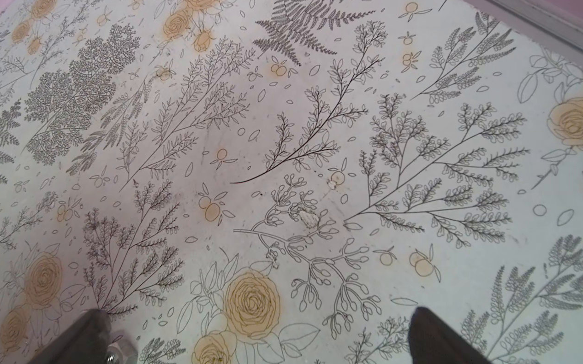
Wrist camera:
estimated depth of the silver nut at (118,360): 218 mm
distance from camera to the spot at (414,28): 232 mm
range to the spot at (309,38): 248 mm
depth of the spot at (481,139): 208 mm
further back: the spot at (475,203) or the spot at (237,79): the spot at (237,79)
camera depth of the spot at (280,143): 233 mm
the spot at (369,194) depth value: 213 mm
